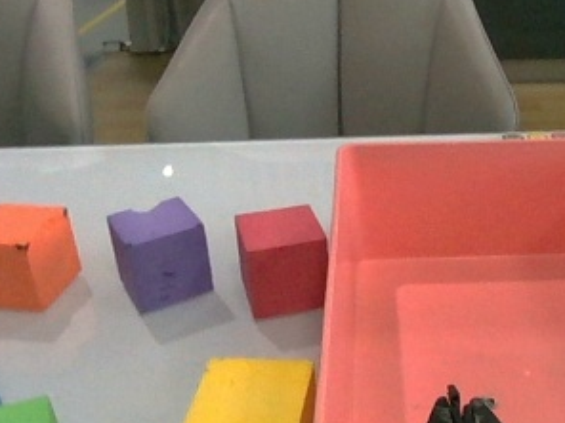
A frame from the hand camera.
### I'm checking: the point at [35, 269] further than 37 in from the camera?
no

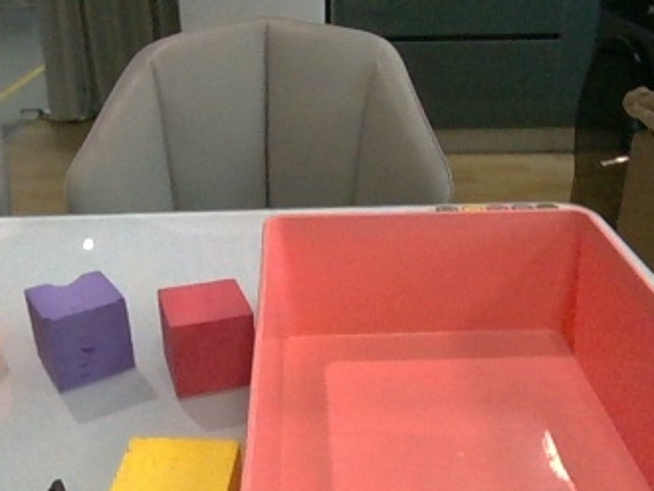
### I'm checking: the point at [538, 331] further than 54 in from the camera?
no

